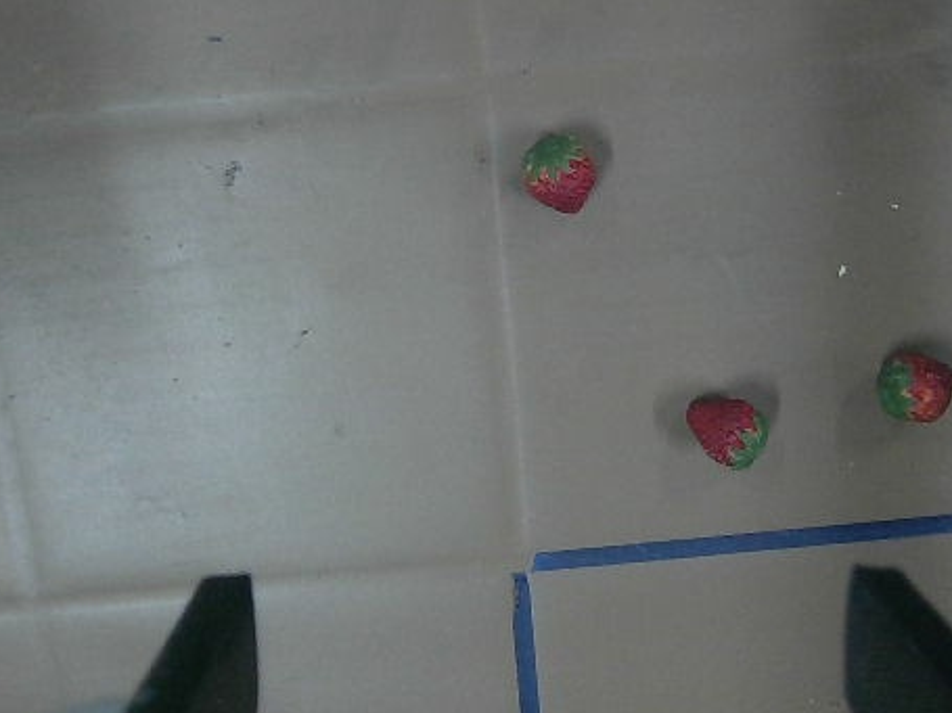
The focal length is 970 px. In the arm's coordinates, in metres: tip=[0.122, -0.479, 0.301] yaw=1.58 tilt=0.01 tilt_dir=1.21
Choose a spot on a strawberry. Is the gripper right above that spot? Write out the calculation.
Strawberry: at (559, 166)
Going straight down, the gripper lands at: (498, 300)
Gap right in the image ≈ 0.028 m
Gap up in the image ≈ 0.064 m
Image right, in the arm's axes = (cos(yaw), sin(yaw)) = (cos(1.58), sin(1.58)) = (-0.009, 1.000)
Image up, in the arm's axes = (-sin(yaw), cos(yaw)) = (-1.000, -0.009)
Move = gap right × image right + gap up × image up = 0.028 × (-0.009, 1.000) + 0.064 × (-1.000, -0.009) = (-0.064, 0.027) m
Goal = tip + move = (0.122, -0.479) + (-0.064, 0.027) = (0.058, -0.452) m
Distance to move = √((-0.064)² + 0.027²) = 0.069 m
Lined up (within 0.02 m)? 0.069 ≥ 0.02, so no
